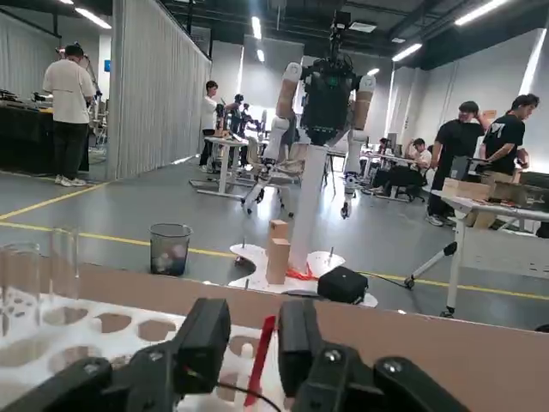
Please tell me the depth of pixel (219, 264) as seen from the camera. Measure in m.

Around 2.355 metres

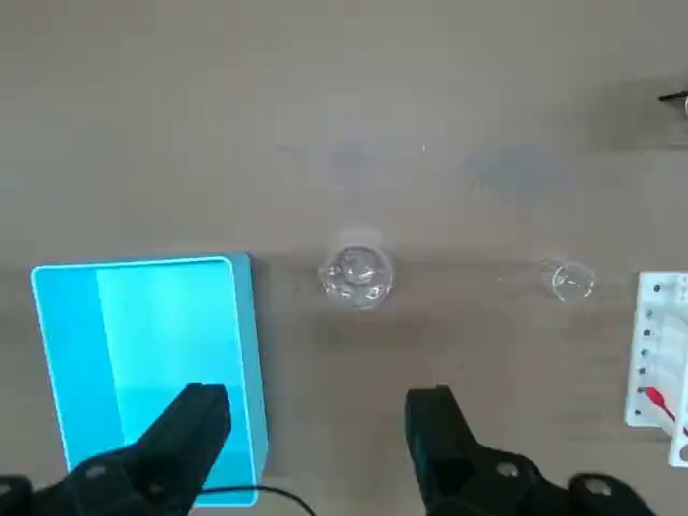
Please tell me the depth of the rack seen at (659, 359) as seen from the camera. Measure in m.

Around 0.556 metres

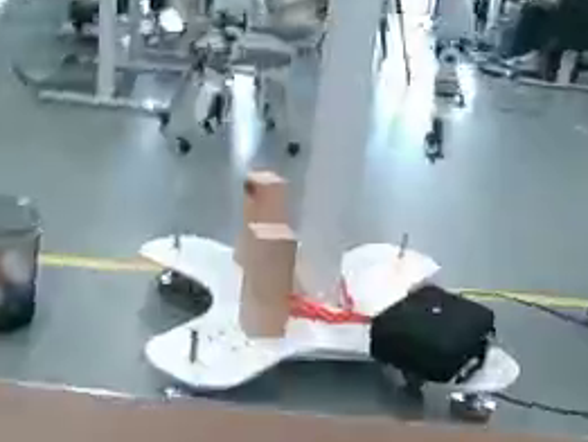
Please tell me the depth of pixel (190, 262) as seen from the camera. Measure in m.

Around 2.378 metres

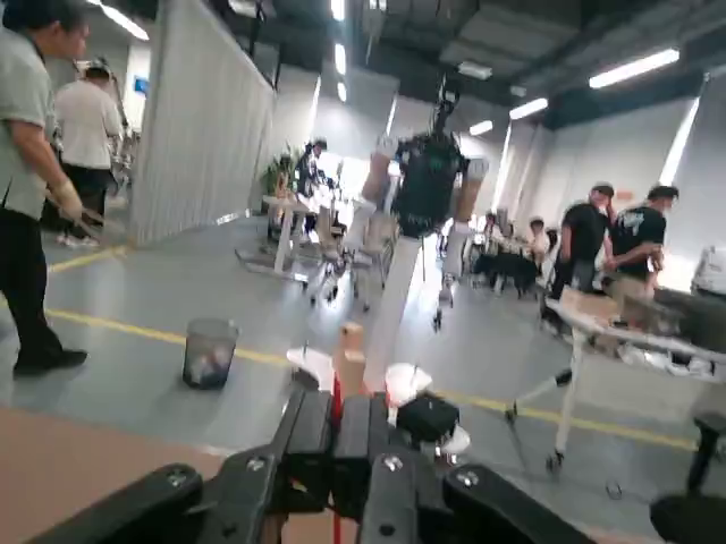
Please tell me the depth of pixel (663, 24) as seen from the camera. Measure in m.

Around 4.537 metres

